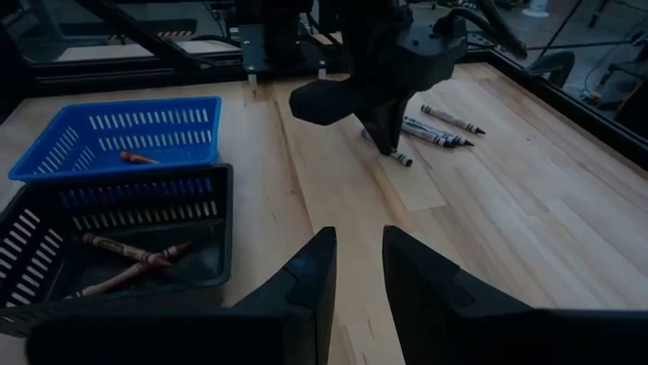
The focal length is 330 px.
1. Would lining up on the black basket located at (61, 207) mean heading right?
no
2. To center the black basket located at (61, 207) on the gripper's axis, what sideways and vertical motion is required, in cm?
left by 21.9 centimeters; down by 5.2 centimeters
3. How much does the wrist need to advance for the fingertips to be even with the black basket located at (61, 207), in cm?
about 13.6 centimeters
